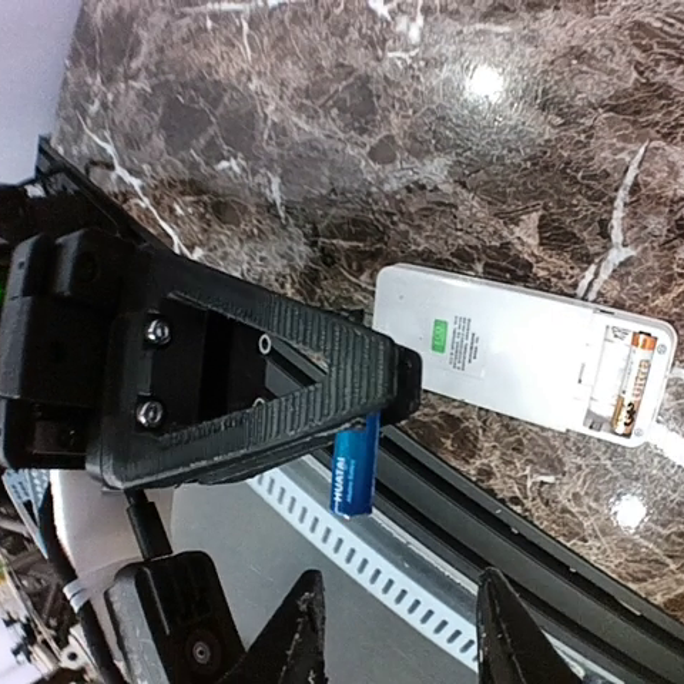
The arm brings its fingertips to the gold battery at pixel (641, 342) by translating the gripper 95 millimeters right, 12 millimeters up and 97 millimeters forward.
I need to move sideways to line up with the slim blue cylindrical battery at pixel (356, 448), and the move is 10 millimeters left.
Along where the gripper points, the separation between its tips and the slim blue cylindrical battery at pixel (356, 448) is 27 millimeters.
